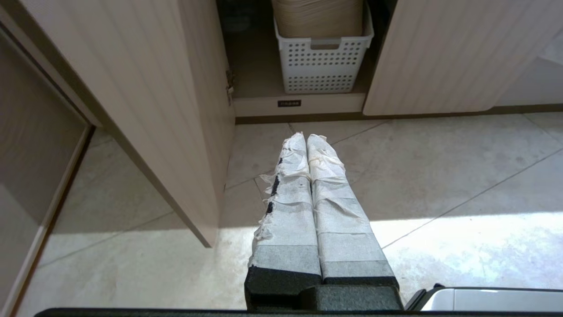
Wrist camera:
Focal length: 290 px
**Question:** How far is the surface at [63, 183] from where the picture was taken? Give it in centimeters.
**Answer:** 81.5 cm or so.

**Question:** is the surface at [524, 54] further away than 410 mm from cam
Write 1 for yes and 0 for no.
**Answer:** 1

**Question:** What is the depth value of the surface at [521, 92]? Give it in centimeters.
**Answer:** Estimated at 87.2 cm.

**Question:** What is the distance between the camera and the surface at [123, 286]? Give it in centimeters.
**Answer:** The depth is 68.5 cm.

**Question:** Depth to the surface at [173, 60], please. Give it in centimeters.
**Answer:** About 41.0 cm.

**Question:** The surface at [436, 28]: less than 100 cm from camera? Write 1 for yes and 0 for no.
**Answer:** 1

